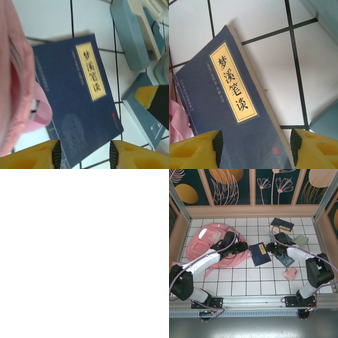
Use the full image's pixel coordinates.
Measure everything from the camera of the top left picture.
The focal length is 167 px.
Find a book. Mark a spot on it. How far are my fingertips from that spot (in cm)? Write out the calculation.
Where the fingertips would meet: pixel (85, 148), depth ≈ 9.4 cm
Book: pixel (75, 94), depth ≈ 25.3 cm
Forward = object depth − fingertip depth = 25.3 − 9.4 = 15.9 cm
Right of the fingertips ≈ -1.2 cm
Down from the fingertips ≈ -2.3 cm
Total distance = √(forward² + right² + down²) = √(15.9² + (-1.2)² + (-2.3)²) = 16.1 cm
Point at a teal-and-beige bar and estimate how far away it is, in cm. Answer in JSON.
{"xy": [134, 31], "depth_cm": 31.5}
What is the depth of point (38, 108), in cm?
21.3
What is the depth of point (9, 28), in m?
0.152
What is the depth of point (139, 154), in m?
0.073
